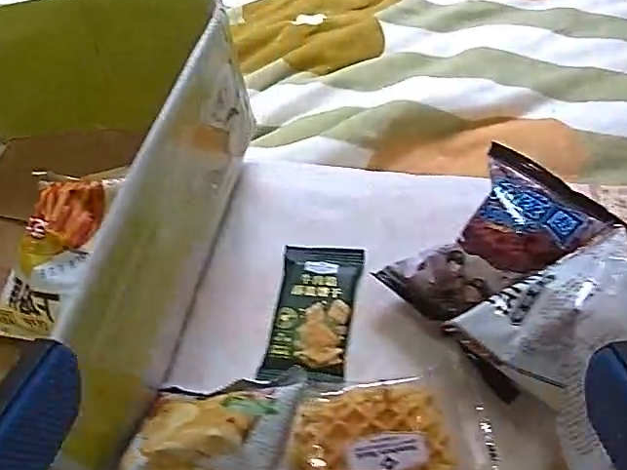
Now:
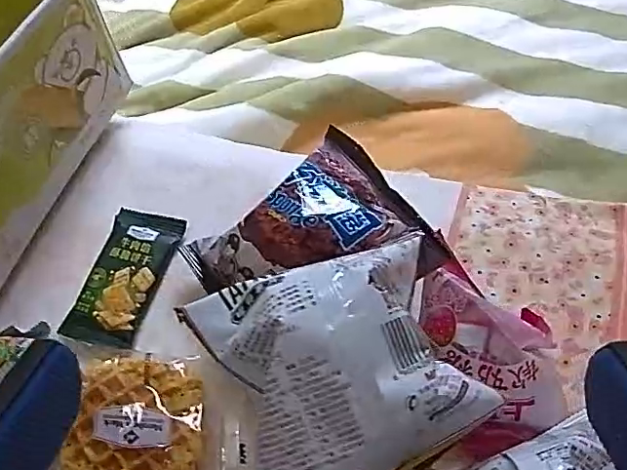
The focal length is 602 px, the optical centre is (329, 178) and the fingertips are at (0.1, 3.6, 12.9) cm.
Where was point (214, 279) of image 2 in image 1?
[425, 298]
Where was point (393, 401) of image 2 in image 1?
out of view
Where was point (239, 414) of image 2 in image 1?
[481, 416]
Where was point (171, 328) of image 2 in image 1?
[380, 353]
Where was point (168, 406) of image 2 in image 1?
[416, 425]
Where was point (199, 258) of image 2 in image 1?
[403, 282]
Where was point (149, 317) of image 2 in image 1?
[352, 348]
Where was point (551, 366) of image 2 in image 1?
out of view
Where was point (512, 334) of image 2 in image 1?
out of view
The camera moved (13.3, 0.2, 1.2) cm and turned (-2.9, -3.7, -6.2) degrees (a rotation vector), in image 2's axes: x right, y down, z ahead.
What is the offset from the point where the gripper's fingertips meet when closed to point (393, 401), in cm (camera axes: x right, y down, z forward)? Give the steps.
Match in image 1: out of view, so can't triangulate
Depth ≈ 21.1 cm
Right of the camera ≈ 2.4 cm
Down from the camera ≈ 8.2 cm
From the fingertips = (right, down, depth) - fingertips = (2.4, 8.2, 21.1) - (0.1, 3.6, 12.9) = (2.3, 4.6, 8.2) cm
Would closing now pinch that exact spot? no
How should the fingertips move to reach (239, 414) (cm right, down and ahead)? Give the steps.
Match in image 1: (481, 416)
Lens distortion: large, but it has little effect on this depth
With the camera's turn undone = (481, 416) rotated by (2.9, 3.7, 6.2) degrees = (495, 402)
Shift in x = 495 - 239 = 256 px
Pixels from centre = 495 - 329 = 166 px
Depth = (focal length × move right - pixels from centre × move ahead) / shift = (602 × 13.3 - 166 × 1.2) / 256 = (8006.6 - 199.2) / 256 = 7807.4 / 256 = 30.5 cm
Right of the camera ≈ -4.9 cm
Down from the camera ≈ 12.8 cm
From the fingertips = (right, down, depth) - fingertips = (-4.9, 12.8, 30.5) - (0.1, 3.6, 12.9) = (-5.0, 9.2, 17.6) cm
Would closing now pinch that exact spot? no
